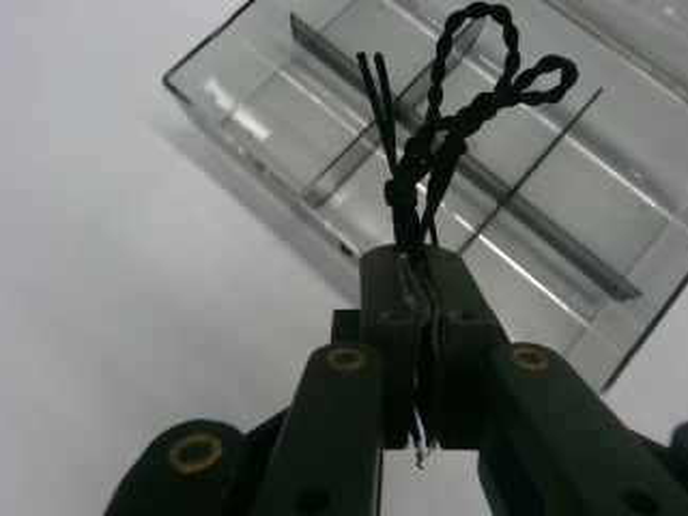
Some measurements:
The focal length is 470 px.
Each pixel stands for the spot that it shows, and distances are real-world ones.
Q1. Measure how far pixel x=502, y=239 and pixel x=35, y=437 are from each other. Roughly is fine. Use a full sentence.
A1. Pixel x=35, y=437 lies at a distance from pixel x=502, y=239 of about 21 cm.

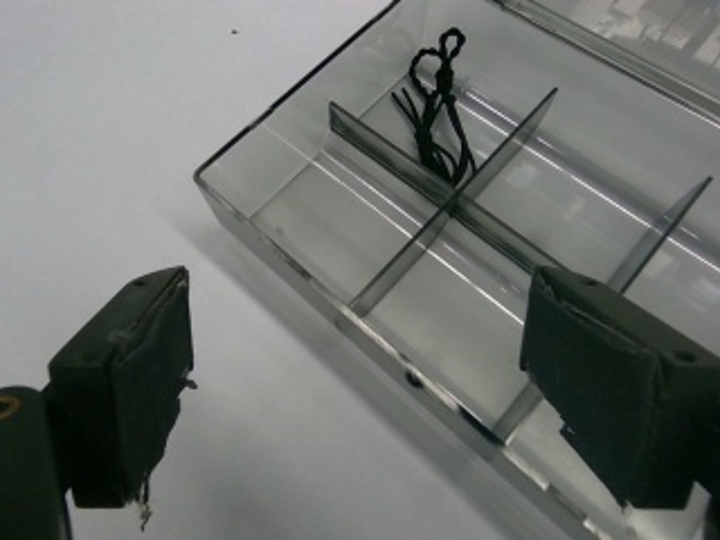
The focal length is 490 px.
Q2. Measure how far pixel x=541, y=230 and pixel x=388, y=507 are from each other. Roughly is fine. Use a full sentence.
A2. Pixel x=388, y=507 lies at a distance from pixel x=541, y=230 of about 12 cm.

